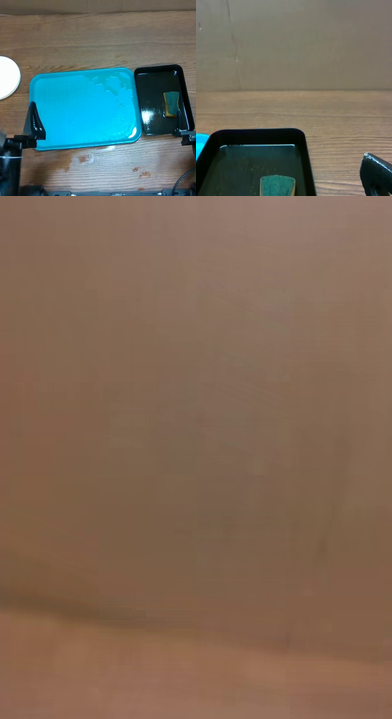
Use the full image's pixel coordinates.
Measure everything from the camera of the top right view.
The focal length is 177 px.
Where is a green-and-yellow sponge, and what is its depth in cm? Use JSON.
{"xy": [277, 184], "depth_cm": 25.9}
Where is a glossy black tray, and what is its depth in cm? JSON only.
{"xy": [255, 135], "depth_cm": 36.8}
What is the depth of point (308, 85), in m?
0.625
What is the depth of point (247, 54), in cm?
58.5
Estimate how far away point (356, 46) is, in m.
0.548
